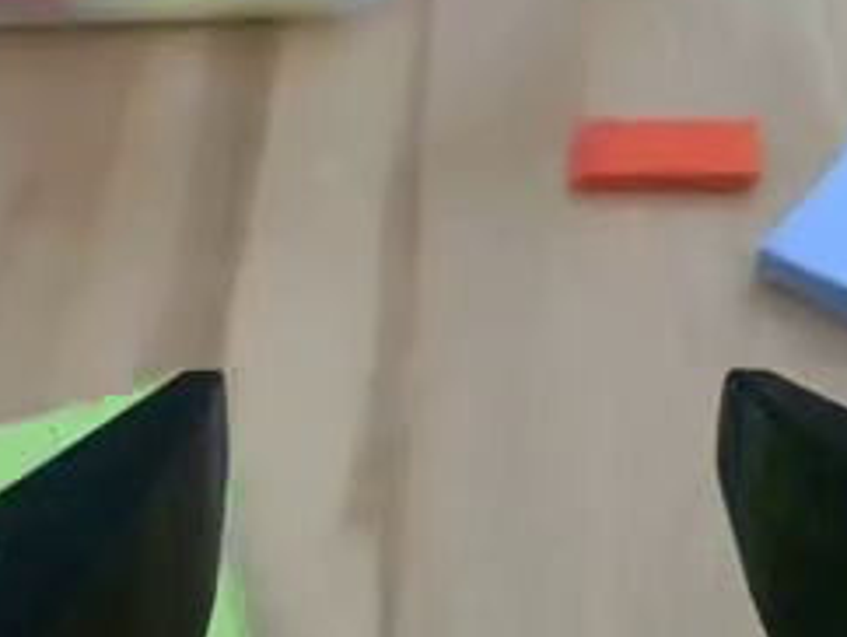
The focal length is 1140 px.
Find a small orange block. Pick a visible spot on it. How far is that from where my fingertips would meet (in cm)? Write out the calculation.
Where the fingertips would meet: at (469, 415), depth ~ 10.9 cm
Small orange block: at (663, 155), depth ~ 30.4 cm
Ahead = object depth - fingertip depth = 30.4 - 10.9 = 19.5 cm
Right of the fingertips ~ 7.1 cm
Down from the fingertips ~ -3.6 cm
Distance = sqrt(ahead**2 + right**2 + down**2) = sqrt(19.5**2 + 7.1**2 + (-3.6)**2) = 21.1 cm
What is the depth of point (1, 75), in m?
0.38
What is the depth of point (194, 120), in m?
0.35
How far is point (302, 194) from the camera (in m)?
0.32
